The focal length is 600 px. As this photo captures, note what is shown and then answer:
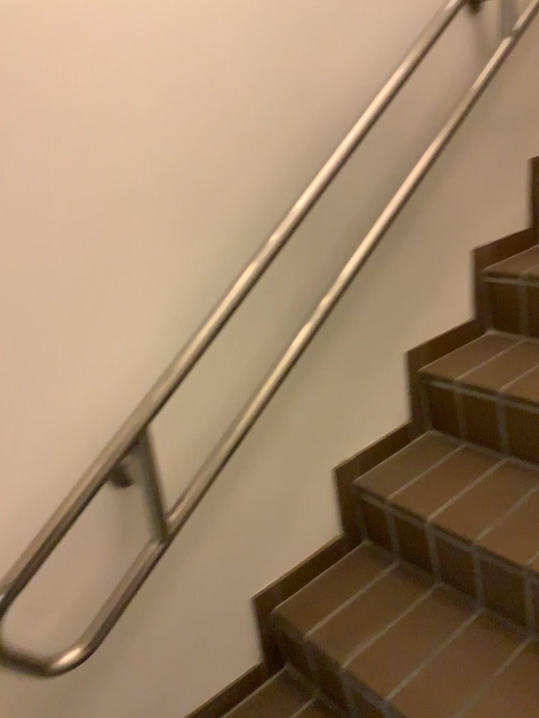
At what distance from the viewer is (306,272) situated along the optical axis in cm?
120

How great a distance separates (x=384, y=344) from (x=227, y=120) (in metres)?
0.66

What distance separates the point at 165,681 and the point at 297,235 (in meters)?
0.91

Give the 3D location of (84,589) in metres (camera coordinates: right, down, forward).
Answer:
(-0.31, 0.40, 1.02)

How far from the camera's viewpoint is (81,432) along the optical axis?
0.96m

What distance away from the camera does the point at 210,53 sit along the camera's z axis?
97 centimetres

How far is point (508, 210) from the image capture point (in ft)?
5.48

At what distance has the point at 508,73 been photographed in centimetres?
155

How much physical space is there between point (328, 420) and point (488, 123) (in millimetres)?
878

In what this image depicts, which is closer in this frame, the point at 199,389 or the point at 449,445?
the point at 199,389

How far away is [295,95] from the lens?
3.61 feet

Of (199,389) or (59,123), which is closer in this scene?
(59,123)

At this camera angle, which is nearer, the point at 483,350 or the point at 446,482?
the point at 446,482

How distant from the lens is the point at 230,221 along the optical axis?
1067 millimetres

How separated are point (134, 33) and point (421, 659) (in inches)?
46.6

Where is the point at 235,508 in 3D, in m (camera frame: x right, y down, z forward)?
(-0.06, 0.31, 1.20)

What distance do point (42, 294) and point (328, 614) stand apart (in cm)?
88

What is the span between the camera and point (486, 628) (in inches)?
46.6

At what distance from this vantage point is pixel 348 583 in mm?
1349

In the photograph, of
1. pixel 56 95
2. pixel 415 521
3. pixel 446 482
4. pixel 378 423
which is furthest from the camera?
pixel 378 423

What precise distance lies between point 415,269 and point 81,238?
846 millimetres

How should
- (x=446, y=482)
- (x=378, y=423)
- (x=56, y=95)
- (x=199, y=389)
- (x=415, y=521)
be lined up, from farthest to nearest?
(x=378, y=423), (x=446, y=482), (x=415, y=521), (x=199, y=389), (x=56, y=95)

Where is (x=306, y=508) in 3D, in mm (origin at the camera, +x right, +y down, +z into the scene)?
(85, 353, 1357)
